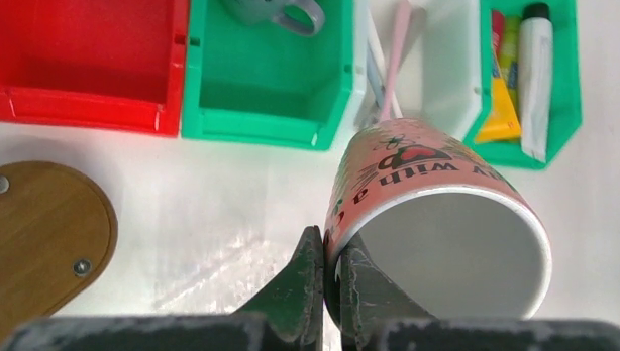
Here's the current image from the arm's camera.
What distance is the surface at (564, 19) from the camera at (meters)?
0.420 meters
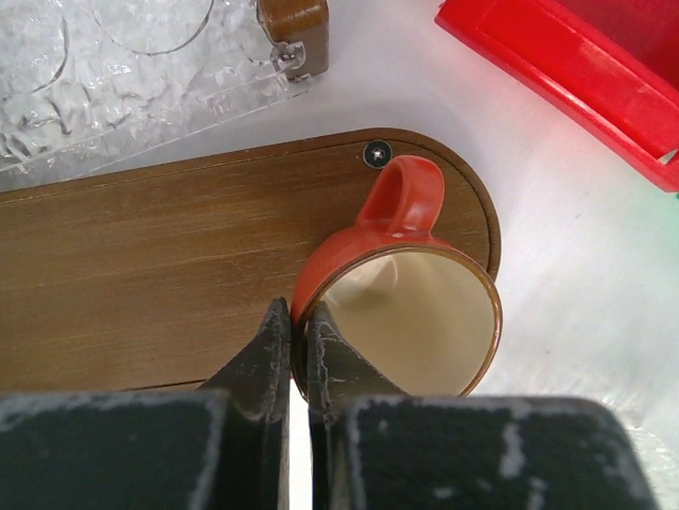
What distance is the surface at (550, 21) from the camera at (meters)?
0.163 meters
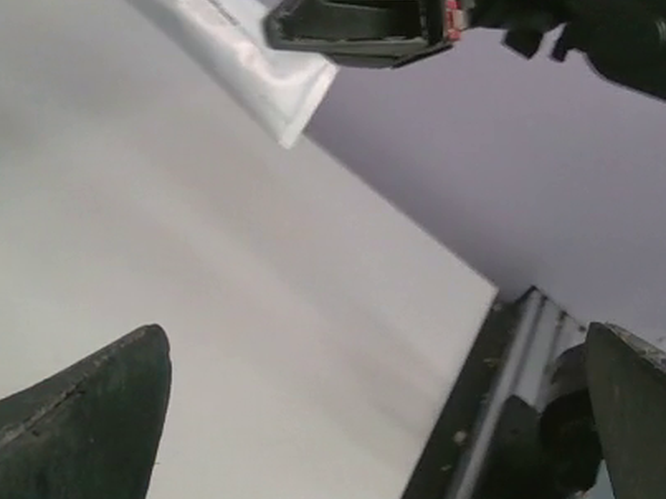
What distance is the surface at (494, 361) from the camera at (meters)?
0.715 meters
